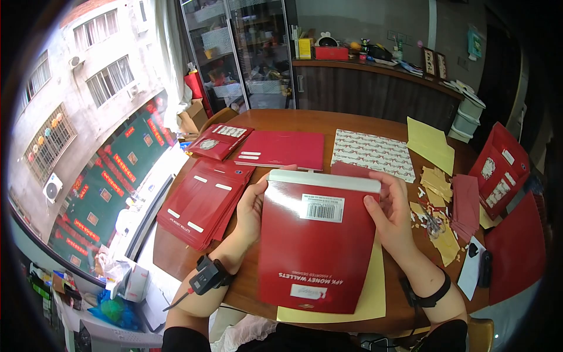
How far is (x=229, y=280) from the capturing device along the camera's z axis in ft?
0.93

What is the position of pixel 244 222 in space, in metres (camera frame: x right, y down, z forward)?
(-0.064, 0.063, 0.285)

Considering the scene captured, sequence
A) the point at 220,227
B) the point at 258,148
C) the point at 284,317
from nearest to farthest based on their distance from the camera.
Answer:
1. the point at 284,317
2. the point at 220,227
3. the point at 258,148

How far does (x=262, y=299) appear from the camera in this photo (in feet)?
0.96

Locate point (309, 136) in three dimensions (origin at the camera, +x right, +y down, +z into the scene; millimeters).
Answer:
(88, -159, 587)

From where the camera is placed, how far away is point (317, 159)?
509 mm

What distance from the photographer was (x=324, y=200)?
11.26 inches

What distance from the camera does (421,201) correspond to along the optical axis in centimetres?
38.2

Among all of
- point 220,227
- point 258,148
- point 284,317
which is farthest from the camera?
point 258,148

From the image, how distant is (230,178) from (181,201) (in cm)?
15.9

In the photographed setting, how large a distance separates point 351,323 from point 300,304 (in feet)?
0.37

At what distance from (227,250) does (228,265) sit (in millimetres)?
29

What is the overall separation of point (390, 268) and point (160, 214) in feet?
1.97

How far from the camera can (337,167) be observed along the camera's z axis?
1.497ft

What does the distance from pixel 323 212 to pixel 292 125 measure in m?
0.46

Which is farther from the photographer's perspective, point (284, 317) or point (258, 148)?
point (258, 148)

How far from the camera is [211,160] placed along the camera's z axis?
21.85 inches

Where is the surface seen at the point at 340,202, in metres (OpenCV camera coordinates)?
(0.094, 0.031, 0.283)

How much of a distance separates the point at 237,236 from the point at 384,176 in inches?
10.28

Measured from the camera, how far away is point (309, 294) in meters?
0.27

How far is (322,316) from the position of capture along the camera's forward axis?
0.859 ft

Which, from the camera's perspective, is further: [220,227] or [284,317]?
[220,227]
